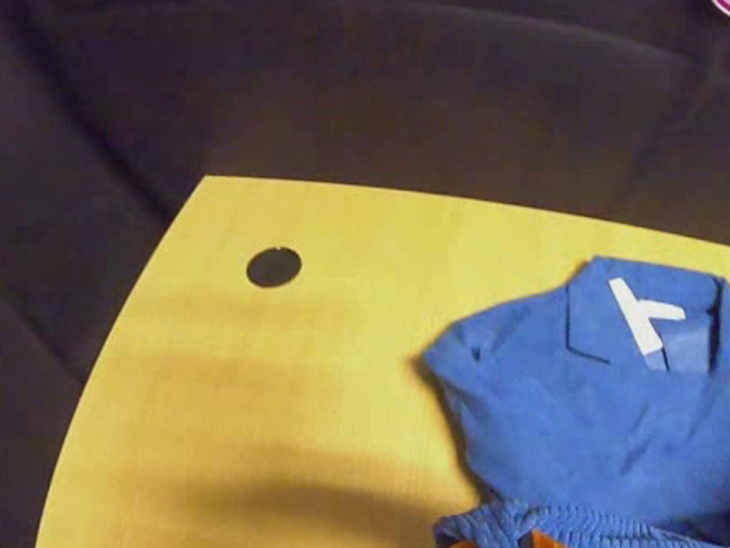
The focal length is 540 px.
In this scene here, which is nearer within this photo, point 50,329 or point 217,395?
point 217,395

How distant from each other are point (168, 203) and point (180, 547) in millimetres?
482

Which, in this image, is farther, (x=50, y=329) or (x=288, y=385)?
(x=50, y=329)

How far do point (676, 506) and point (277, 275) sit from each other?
43.1cm

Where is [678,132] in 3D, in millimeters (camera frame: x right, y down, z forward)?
(288, -170, 429)

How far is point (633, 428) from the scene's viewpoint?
1.182 feet

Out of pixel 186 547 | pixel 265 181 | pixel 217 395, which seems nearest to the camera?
pixel 186 547

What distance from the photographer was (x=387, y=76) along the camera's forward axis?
0.46 meters

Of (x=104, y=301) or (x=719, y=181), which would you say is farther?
(x=104, y=301)

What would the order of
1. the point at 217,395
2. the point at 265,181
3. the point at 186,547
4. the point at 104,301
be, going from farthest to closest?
the point at 104,301 > the point at 265,181 > the point at 217,395 > the point at 186,547

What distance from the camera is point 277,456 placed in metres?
0.38

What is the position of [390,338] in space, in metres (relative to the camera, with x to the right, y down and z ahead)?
(0.022, 0.064, 0.465)

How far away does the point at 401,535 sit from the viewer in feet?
1.07

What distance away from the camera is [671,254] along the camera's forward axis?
523 mm

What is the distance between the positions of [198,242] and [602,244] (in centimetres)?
44.3

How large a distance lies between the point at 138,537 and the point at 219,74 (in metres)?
0.46

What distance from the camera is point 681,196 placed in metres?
0.49

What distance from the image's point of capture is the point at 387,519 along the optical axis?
1.110ft

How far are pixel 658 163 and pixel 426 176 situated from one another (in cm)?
24.3

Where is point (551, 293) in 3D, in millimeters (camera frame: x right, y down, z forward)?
(172, 19, 465)

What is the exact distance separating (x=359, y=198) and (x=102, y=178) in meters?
0.37

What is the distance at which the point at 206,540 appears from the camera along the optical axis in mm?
334

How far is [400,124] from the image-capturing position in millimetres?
500
